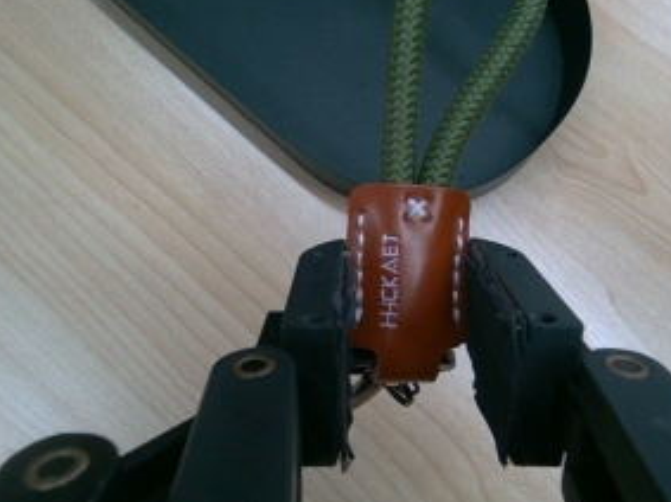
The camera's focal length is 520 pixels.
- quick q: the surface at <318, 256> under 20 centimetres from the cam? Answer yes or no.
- Yes.
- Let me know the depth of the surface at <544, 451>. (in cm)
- 7.8 centimetres.
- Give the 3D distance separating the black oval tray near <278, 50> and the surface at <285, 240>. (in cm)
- 9.6 centimetres.
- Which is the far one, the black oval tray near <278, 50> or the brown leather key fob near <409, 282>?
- The black oval tray.
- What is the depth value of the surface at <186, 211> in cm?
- 24.8 centimetres.
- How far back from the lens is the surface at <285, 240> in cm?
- 24.3 centimetres.
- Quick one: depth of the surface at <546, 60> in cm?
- 24.8 centimetres.
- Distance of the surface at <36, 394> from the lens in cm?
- 23.9 centimetres.
